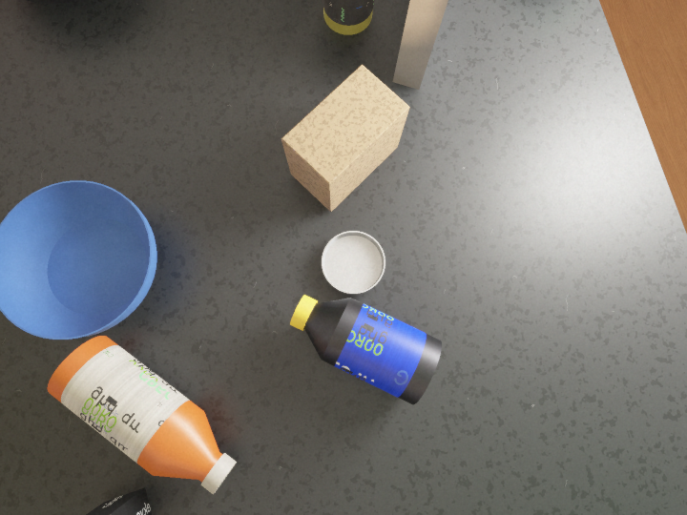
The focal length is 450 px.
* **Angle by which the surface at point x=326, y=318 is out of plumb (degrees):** 53 degrees
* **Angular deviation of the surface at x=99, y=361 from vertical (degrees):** 50 degrees
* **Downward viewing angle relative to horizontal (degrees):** 80 degrees
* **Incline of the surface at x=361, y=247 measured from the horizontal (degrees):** 0 degrees
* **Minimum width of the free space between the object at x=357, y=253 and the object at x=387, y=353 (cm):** 1.0 centimeters
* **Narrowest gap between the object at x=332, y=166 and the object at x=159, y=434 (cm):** 21.9 centimeters
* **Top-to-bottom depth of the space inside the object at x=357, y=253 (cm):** 1.0 centimeters
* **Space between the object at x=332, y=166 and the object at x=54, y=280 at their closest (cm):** 13.9 centimeters
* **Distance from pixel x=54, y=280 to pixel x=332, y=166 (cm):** 29.2 centimeters
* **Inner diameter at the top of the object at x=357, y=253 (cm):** 5.9 centimeters
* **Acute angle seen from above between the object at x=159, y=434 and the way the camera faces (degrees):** 59 degrees
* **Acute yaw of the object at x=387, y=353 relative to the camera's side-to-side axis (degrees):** 25 degrees
